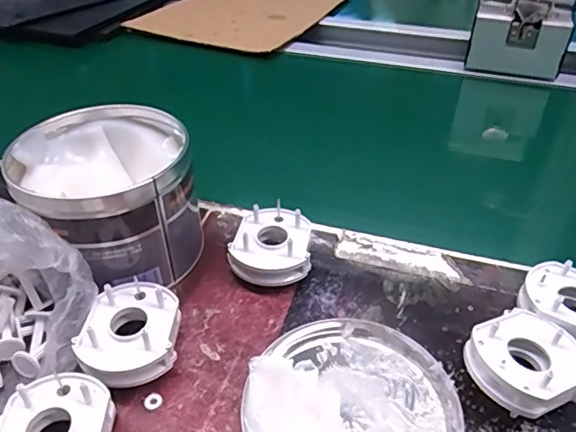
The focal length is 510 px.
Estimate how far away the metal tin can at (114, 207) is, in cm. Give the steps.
Edges: (2, 177), (193, 177)
Real span: about 15.1 cm
Span in pixels = 193 - 2 = 191 px
Distance from the camera = focal length * real span / span in pixels = 510 * 15.1 / 191 = 40.3 cm
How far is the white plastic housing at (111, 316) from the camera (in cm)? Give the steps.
Edges: (71, 340), (176, 340)
Real span: about 7.0 cm
Span in pixels = 176 - 71 = 105 px
Distance from the camera = focal length * real span / span in pixels = 510 * 7.0 / 105 = 34.0 cm
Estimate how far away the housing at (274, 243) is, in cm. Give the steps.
Edges: (277, 199), (277, 286)
Real span: about 7.0 cm
Span in pixels = 286 - 199 = 87 px
Distance from the camera = focal length * real span / span in pixels = 510 * 7.0 / 87 = 41.0 cm
